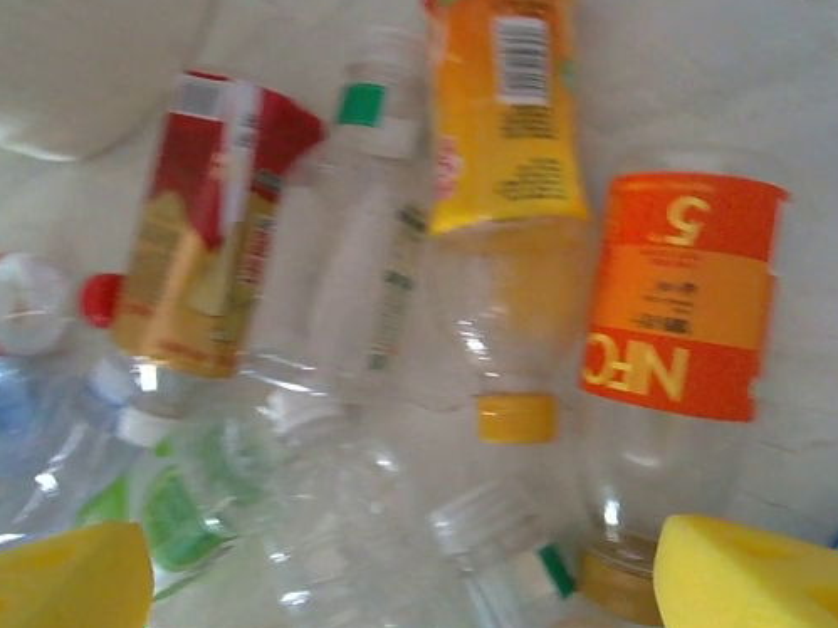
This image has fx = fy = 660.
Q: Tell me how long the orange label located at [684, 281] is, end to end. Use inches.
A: 2.9 inches.
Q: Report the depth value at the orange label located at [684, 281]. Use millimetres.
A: 204 millimetres.
